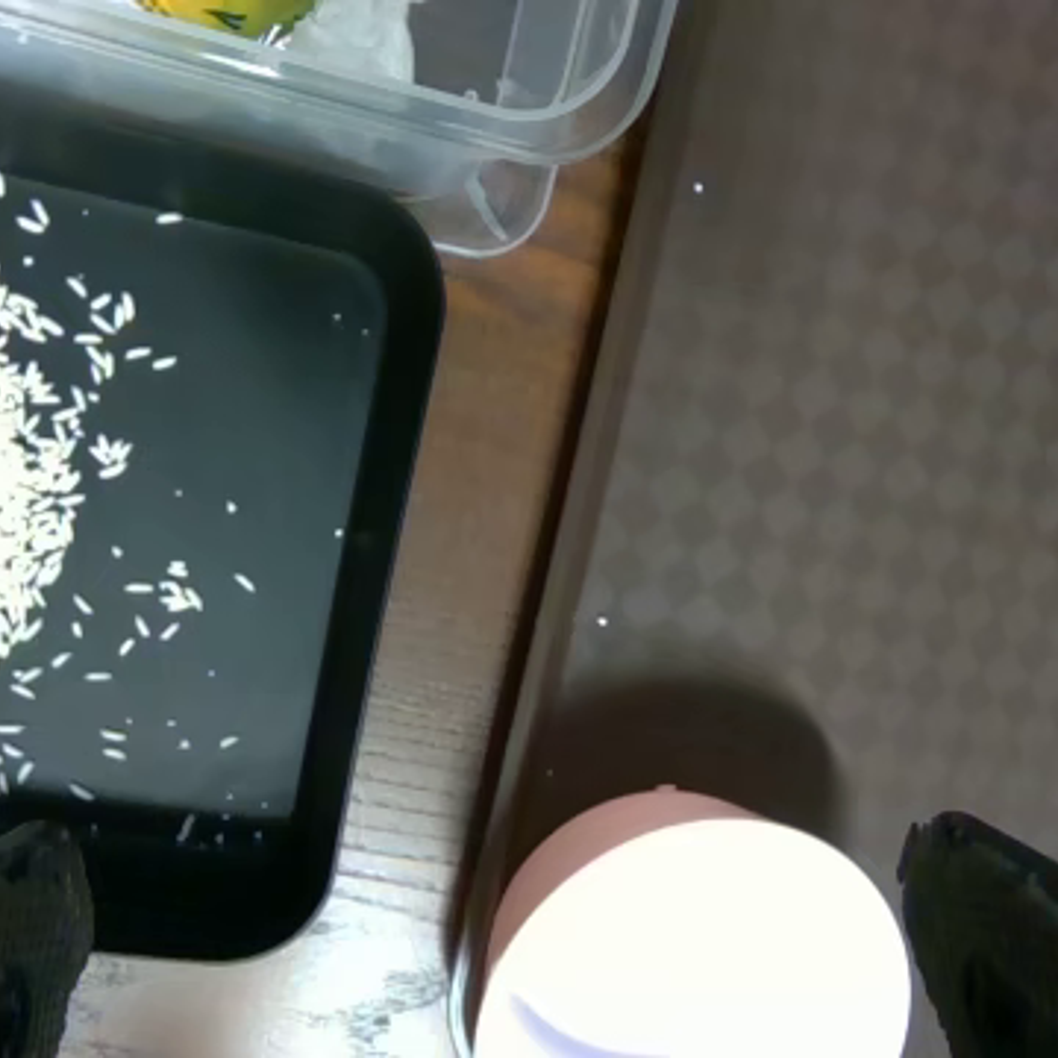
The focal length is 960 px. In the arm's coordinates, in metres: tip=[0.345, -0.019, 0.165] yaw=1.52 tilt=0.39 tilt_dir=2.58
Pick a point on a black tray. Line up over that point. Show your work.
Black tray: pixel (289, 289)
Where the gripper would land: (362, 582)
Error right in the picture ~ -0.019 m
Error up in the picture ~ 0.077 m
Picture right, in the arm's axes = (cos(yaw), sin(yaw)) = (cos(1.52), sin(1.52)) = (0.051, 0.999)
Picture up, in the arm's axes = (-sin(yaw), cos(yaw)) = (-0.999, 0.051)
Move = error right * picture right + error up * picture up = -0.019 * (0.051, 0.999) + 0.077 * (-0.999, 0.051) = (-0.078, -0.015) m
Target = tip + move = (0.345, -0.019) + (-0.078, -0.015) = (0.267, -0.034) m
Length of the move = sqrt((-0.078)**2 + (-0.015)**2) = 0.079 m
Already lined up (within 0.02 m)? 0.079 >= 0.02, so no
